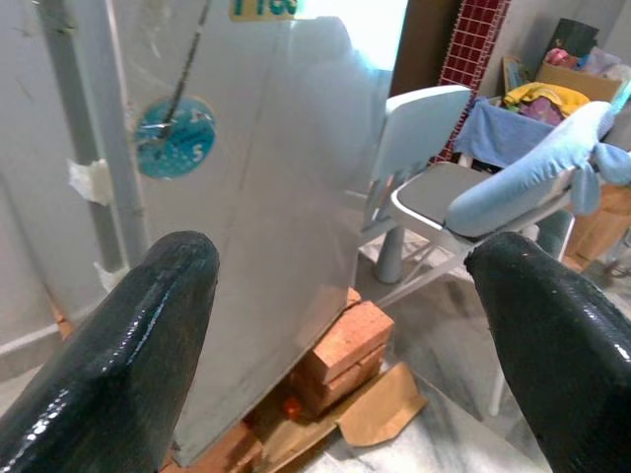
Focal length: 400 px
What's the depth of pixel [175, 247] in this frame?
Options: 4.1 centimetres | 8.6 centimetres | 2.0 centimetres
8.6 centimetres
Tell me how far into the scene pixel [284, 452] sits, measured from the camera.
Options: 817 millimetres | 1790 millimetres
817 millimetres
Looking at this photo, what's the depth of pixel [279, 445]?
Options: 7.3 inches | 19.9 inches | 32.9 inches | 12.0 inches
32.9 inches
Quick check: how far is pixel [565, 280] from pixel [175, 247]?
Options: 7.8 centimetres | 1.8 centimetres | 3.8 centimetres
7.8 centimetres
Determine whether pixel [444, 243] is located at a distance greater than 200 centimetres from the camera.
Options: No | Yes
No
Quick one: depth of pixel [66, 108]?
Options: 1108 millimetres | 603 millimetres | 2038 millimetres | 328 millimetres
328 millimetres
